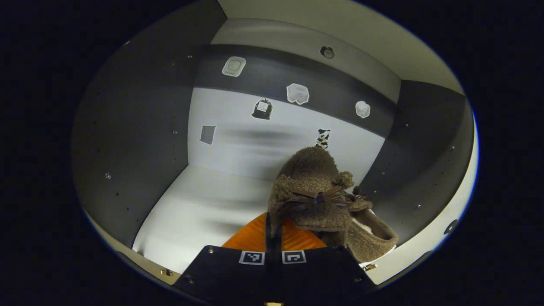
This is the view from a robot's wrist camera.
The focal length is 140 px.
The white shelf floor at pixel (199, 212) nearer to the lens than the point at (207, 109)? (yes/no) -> Yes.
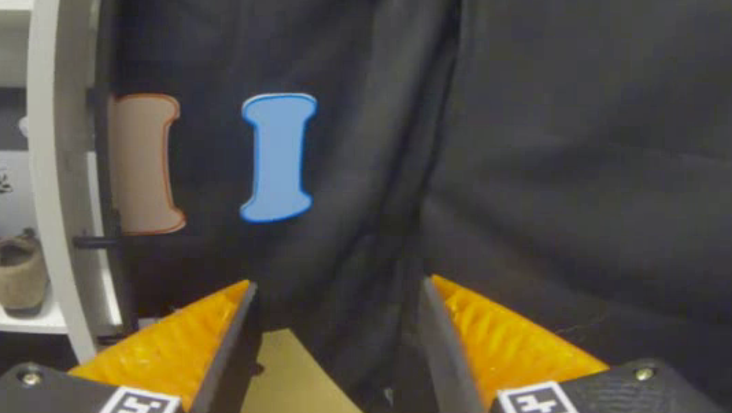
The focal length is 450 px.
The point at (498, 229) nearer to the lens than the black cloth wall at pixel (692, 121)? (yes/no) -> No.
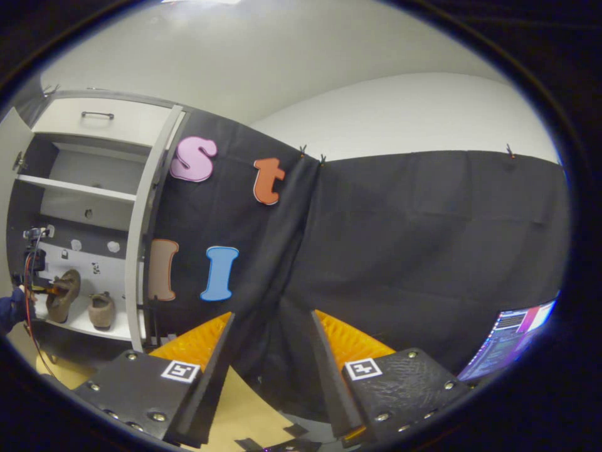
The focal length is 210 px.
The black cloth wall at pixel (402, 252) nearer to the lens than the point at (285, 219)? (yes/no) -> Yes.
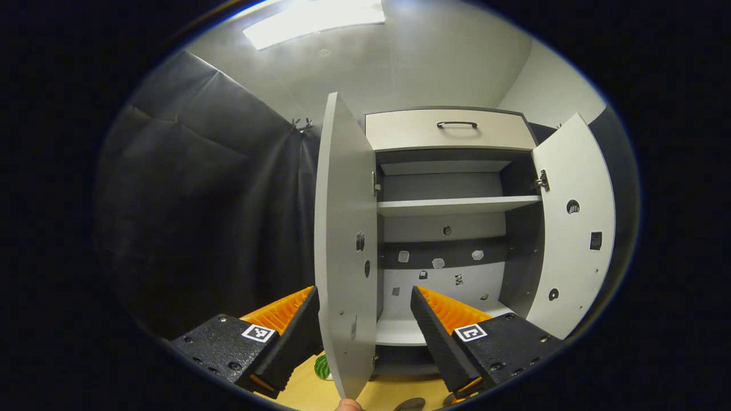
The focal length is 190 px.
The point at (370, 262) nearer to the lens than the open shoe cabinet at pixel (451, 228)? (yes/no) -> Yes.
